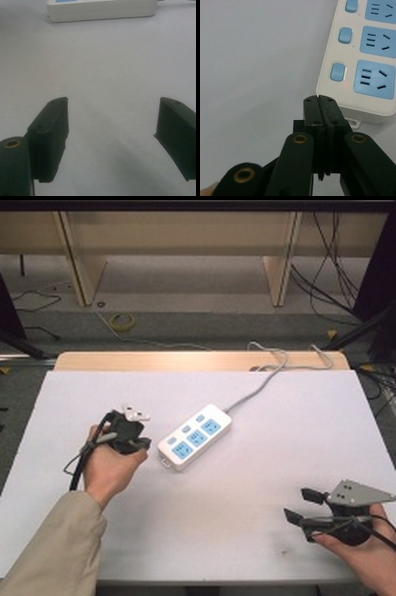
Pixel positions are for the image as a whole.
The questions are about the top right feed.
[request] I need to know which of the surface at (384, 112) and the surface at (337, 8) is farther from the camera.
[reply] the surface at (337, 8)
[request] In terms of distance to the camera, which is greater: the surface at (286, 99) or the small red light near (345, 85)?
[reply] the surface at (286, 99)
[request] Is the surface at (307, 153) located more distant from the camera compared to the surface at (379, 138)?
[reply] no
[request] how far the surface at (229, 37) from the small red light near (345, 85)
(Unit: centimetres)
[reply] 16.0 cm
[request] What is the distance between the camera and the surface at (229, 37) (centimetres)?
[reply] 22.4 cm
